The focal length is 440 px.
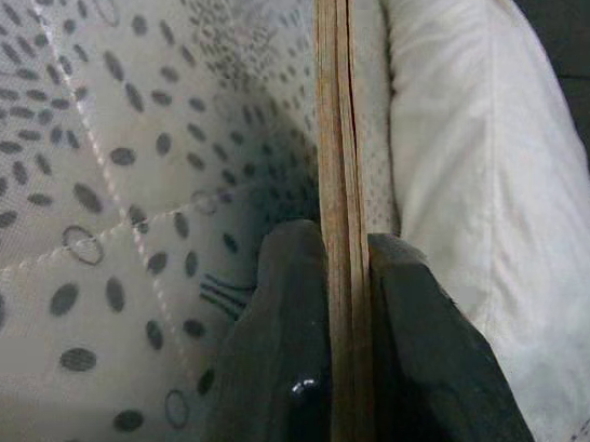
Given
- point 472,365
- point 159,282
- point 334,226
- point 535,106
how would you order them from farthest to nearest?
point 535,106 → point 159,282 → point 334,226 → point 472,365

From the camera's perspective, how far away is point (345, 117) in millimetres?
102

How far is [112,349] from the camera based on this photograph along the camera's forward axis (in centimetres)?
9.9

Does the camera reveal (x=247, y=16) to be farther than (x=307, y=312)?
Yes

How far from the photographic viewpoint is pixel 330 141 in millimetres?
101

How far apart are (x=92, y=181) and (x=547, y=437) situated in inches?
14.06

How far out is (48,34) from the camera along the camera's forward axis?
0.106 meters

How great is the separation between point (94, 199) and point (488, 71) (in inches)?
15.75

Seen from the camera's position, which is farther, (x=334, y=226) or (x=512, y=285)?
(x=512, y=285)

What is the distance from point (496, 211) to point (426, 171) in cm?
9.0

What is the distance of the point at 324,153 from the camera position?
10.2cm

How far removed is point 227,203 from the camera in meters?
0.147

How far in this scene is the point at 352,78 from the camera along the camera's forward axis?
108 mm

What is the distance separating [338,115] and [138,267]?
2.43 inches

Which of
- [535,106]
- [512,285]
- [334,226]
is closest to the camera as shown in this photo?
[334,226]

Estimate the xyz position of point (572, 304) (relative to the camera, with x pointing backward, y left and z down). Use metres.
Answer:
(-0.323, -0.208, 0.062)

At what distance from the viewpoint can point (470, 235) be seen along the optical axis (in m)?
0.337

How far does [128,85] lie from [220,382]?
91 millimetres

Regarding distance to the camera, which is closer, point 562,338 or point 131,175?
point 131,175

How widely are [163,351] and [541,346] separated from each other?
0.945 feet

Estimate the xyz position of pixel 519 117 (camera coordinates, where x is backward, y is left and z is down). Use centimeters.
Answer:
(-36.4, -18.9, -8.8)

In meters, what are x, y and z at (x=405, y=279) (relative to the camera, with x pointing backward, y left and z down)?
(-0.072, -0.018, 0.010)

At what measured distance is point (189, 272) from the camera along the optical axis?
124 millimetres
